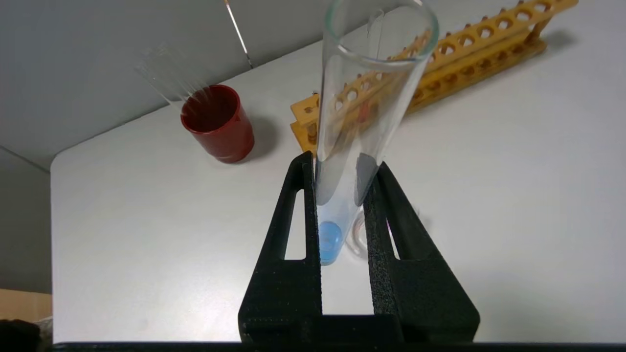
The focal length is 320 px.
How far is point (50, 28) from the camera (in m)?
0.398
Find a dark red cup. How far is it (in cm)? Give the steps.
Pixel: (213, 118)
Edges: (195, 93), (249, 152)
Apparent span = √((249 - 195)² + (152 - 93)²) = 80 px
Physical span ≈ 11.1 cm
Depth = focal length × physical span / apparent span = 320 × 11.1 / 80 = 44.4 cm
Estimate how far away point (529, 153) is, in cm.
42.0
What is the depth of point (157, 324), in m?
0.391
